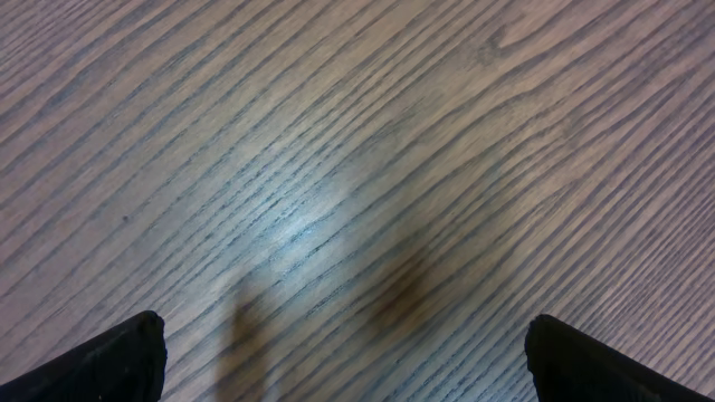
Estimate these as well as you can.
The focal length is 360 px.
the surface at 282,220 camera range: 5.9 in
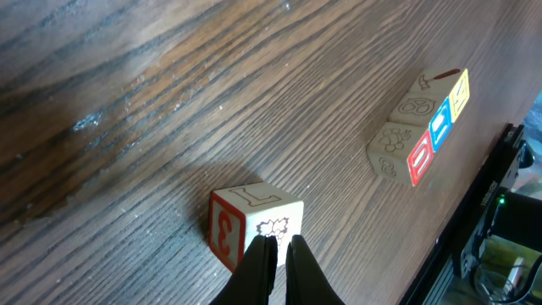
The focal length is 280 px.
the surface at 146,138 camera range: 4.0 in
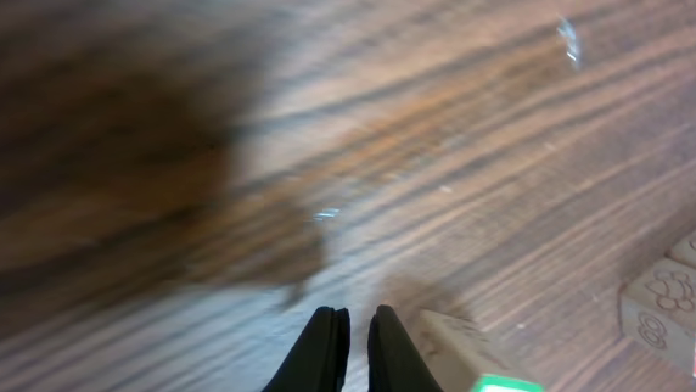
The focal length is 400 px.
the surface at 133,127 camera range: 3.1 in
